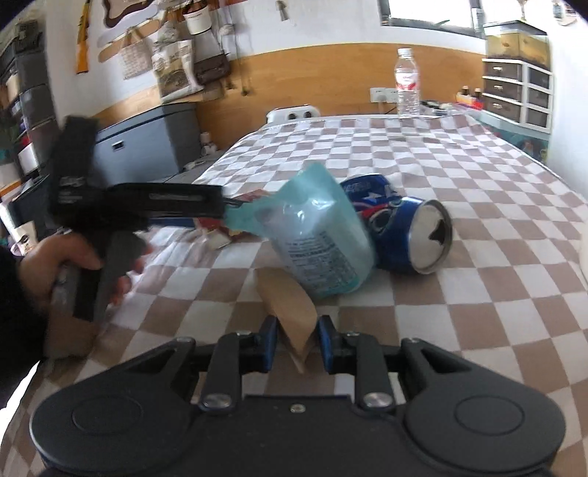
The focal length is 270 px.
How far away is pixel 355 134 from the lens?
56.7 centimetres

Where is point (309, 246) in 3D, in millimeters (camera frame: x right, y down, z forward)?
(5, -5, 159)

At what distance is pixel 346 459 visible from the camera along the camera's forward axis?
0.039 m

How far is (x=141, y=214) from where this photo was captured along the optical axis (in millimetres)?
161

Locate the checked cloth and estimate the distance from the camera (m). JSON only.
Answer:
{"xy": [441, 154], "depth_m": 0.425}

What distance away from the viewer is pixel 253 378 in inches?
5.72

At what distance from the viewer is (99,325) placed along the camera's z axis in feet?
0.560

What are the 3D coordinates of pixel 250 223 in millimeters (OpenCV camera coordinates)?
(-32, -20, 173)

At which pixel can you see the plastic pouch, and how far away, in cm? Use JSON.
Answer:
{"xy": [320, 235], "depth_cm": 15.3}

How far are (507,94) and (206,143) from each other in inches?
63.79

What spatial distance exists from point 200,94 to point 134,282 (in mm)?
1509

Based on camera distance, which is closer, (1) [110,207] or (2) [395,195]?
(1) [110,207]

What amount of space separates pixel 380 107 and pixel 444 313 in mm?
1459

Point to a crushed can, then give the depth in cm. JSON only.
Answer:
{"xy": [412, 235], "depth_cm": 16.9}

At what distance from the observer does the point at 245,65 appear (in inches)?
48.40

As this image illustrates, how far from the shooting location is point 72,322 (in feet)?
0.492

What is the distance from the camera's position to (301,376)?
143mm

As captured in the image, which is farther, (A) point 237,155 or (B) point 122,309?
(A) point 237,155

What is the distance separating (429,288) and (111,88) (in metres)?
2.170

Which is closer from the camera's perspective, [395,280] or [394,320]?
[394,320]

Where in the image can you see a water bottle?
[407, 83]
